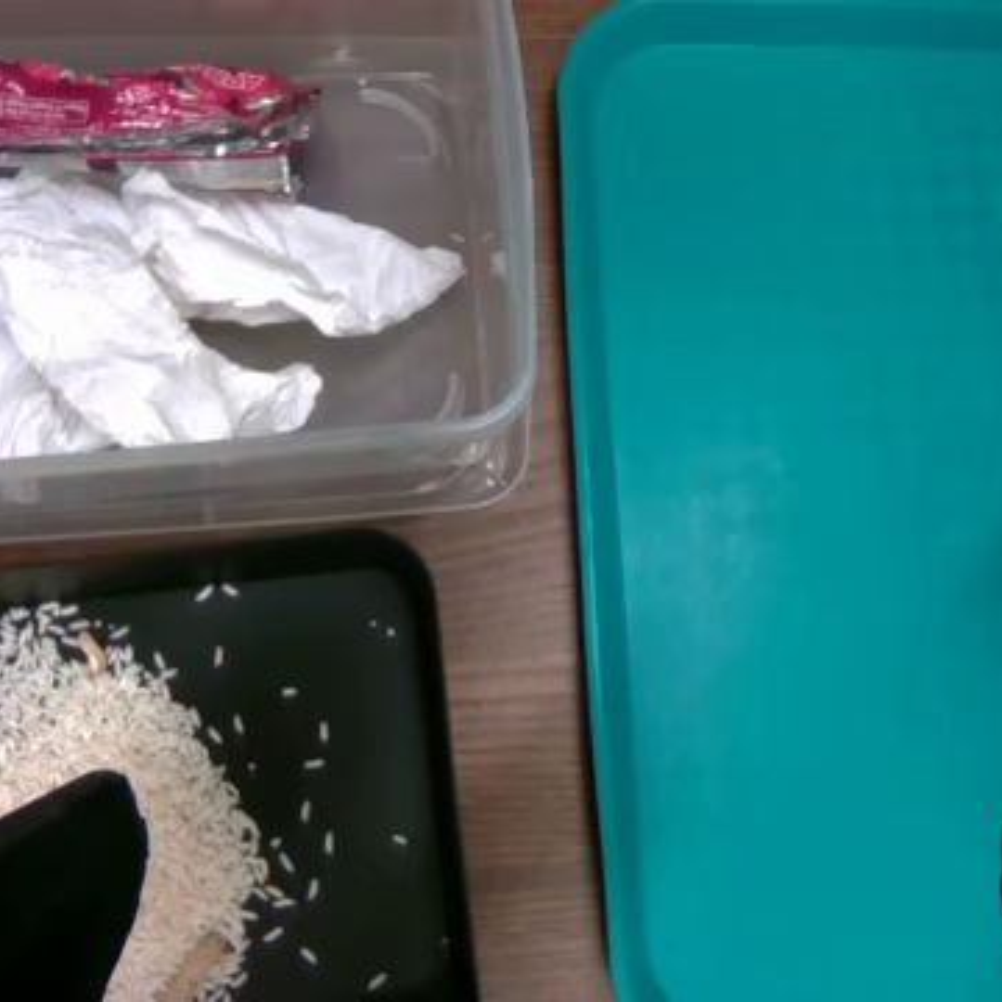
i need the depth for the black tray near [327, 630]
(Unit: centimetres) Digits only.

32.3

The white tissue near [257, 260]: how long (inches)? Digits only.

3.9

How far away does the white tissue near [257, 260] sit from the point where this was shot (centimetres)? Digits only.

29.8

